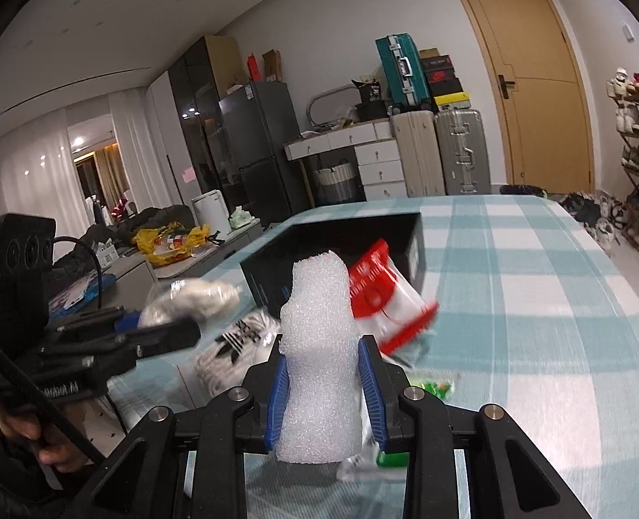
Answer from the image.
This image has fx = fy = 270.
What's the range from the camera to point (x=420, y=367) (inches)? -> 7.3 inches.
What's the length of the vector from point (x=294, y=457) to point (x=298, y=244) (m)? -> 0.309 metres.
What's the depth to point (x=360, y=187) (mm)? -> 2249 millimetres.
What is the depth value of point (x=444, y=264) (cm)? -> 31.5 centimetres.
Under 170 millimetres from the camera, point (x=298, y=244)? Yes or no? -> No.
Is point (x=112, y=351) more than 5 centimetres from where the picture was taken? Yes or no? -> Yes.
